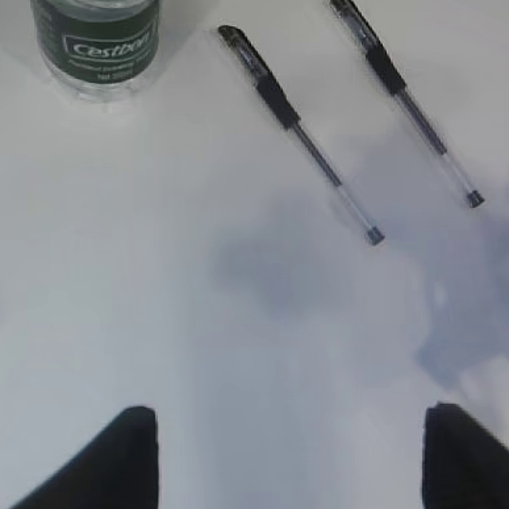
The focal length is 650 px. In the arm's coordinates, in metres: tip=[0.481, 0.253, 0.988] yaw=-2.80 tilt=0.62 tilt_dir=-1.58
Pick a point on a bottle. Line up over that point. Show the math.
Bottle: at (97, 32)
Where the gripper would land: (184, 428)
Offset right in the picture ≈ -0.050 m
Offset up in the picture ≈ 0.167 m
Picture right, in the arm's axes = (cos(yaw), sin(yaw)) = (cos(-2.80), sin(-2.80)) = (-0.942, -0.335)
Picture up, in the arm's axes = (-sin(yaw), cos(yaw)) = (0.335, -0.942)
Move = offset right · picture right + offset up · picture up = -0.050 · (-0.942, -0.335) + 0.167 · (0.335, -0.942) = (0.103, -0.141) m
Goal = tip + move = (0.481, 0.253) + (0.103, -0.141) = (0.584, 0.112) m
Distance to move = √(0.103² + (-0.141)²) = 0.175 m
Lined up already (within 0.02 m)? 0.175 ≥ 0.02, so no
